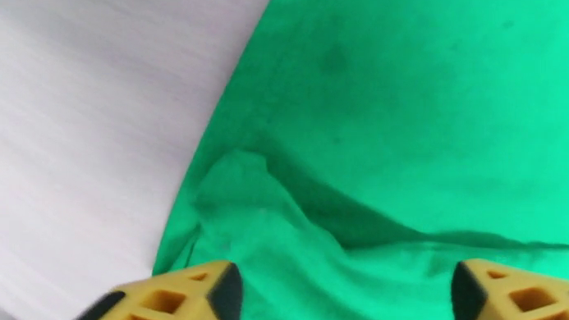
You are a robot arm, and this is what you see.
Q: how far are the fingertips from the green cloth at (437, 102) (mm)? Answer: 90 mm.
